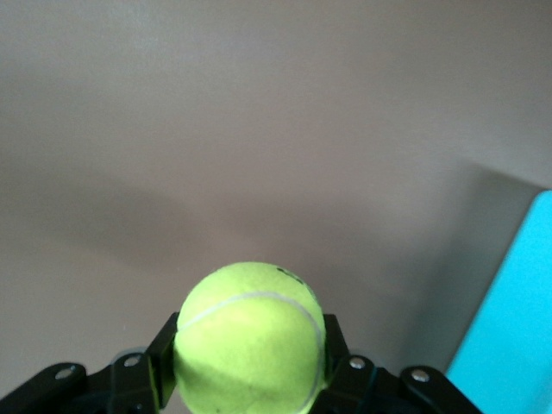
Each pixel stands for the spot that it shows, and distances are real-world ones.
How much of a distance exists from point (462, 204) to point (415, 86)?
10.7cm

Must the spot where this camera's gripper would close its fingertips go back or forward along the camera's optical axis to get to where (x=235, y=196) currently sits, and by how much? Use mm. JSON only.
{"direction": "forward", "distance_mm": 106}

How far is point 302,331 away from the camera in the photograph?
125 mm

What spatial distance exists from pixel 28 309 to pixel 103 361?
78 mm

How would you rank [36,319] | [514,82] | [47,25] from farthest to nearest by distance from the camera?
1. [36,319]
2. [514,82]
3. [47,25]

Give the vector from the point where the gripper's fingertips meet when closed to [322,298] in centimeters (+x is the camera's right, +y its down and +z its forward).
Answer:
(4.9, 2.0, 12.9)

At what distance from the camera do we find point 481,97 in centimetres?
26.3

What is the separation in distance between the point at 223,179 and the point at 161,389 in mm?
172

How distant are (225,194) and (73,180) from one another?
0.393 ft

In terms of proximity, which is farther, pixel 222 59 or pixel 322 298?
pixel 322 298

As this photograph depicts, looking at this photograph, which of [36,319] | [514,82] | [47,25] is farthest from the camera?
[36,319]

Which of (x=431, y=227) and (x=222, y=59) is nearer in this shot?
(x=222, y=59)

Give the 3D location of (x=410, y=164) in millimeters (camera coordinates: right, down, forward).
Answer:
(108, -36, 272)

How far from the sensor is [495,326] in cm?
28.1

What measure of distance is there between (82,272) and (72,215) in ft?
0.161

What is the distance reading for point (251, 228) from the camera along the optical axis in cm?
27.6

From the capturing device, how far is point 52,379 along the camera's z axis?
0.102 metres

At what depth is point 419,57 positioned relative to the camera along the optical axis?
0.254 meters

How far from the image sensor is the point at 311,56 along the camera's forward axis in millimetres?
251

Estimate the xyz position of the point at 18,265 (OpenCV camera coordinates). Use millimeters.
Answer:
(-215, 47, 273)

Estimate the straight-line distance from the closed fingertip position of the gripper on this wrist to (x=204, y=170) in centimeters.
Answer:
14.3

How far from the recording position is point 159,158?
0.855ft

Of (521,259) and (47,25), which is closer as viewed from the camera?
(47,25)

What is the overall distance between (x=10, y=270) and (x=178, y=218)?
5.77 inches

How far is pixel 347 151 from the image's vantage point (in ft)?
0.876

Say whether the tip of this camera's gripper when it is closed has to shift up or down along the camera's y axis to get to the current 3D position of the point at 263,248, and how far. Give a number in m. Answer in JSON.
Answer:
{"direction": "up", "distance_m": 0.026}

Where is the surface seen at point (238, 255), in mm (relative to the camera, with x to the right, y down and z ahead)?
(-33, 40, 281)
